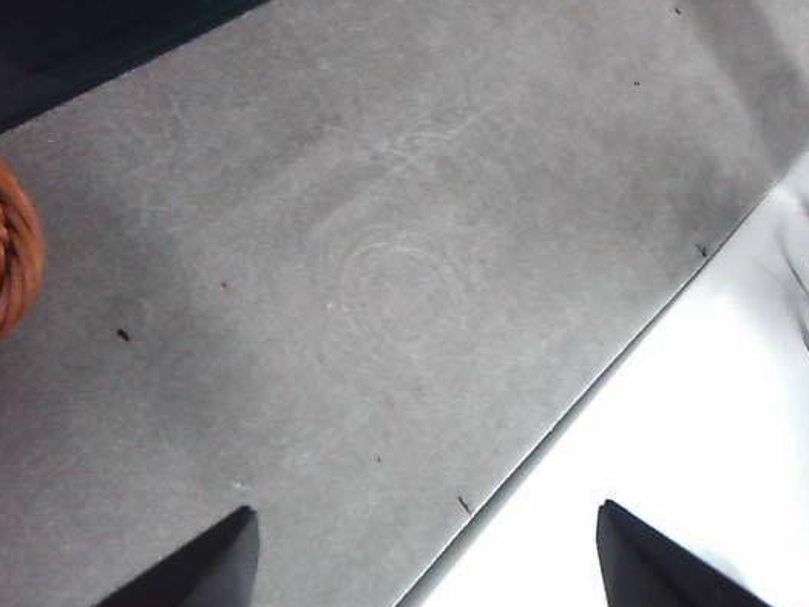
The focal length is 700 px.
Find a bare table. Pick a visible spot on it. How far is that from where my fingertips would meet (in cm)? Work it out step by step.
Where the fingertips would meet: pixel (435, 523), depth ~ 12.3 cm
Bare table: pixel (388, 261), depth ~ 32.3 cm
Ahead = object depth - fingertip depth = 32.3 - 12.3 = 20.0 cm
Right of the fingertips ~ -2.0 cm
Down from the fingertips ~ -7.3 cm
Straight-line distance = sqrt(ahead**2 + right**2 + down**2) = sqrt(20.0**2 + (-2.0)**2 + (-7.3)**2) = 21.4 cm
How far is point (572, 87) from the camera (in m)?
0.397
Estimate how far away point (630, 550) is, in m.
0.102
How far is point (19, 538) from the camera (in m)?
0.239
